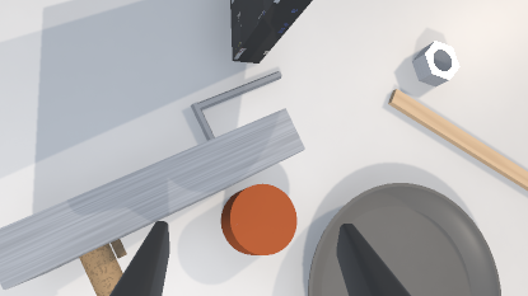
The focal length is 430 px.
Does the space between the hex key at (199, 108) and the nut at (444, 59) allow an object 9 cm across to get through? Yes.
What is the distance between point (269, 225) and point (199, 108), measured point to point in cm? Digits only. 10
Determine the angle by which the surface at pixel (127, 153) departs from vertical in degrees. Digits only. 90
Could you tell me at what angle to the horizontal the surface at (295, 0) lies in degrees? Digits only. 90
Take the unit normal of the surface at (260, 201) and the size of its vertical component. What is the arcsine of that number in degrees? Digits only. 90
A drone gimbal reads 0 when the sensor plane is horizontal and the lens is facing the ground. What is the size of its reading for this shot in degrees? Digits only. 25
